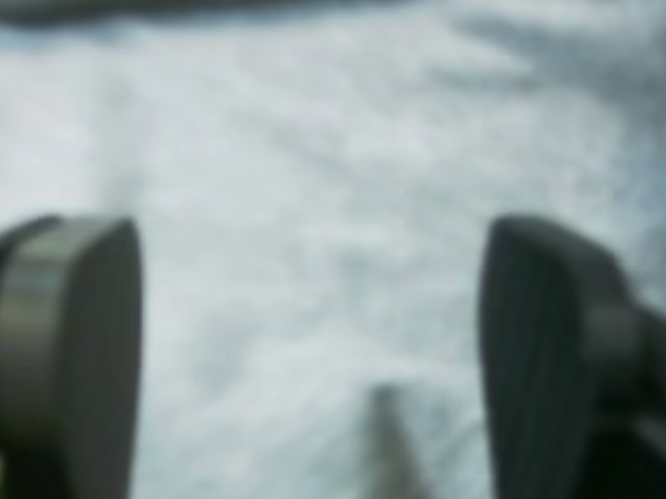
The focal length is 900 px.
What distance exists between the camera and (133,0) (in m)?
0.253

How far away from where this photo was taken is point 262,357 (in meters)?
0.212

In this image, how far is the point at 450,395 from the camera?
198mm

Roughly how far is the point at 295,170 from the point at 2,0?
109mm

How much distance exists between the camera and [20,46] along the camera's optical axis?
0.856 ft

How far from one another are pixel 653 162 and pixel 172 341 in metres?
0.119

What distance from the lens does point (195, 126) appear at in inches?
9.32

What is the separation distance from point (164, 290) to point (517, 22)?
108mm

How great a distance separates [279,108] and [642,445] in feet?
0.554

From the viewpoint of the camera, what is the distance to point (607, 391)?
82 mm

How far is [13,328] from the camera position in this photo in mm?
85

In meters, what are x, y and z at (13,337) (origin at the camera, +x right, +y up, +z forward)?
(-0.031, -0.009, 0.085)

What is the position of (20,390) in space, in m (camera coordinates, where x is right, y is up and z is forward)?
(-0.030, -0.014, 0.085)

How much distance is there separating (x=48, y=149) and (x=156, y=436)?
8.8cm

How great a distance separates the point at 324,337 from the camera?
0.688 feet

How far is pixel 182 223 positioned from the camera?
9.03 inches

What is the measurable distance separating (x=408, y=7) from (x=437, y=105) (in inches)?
1.10

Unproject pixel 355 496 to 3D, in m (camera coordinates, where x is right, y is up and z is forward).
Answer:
(0.005, -0.055, 0.196)
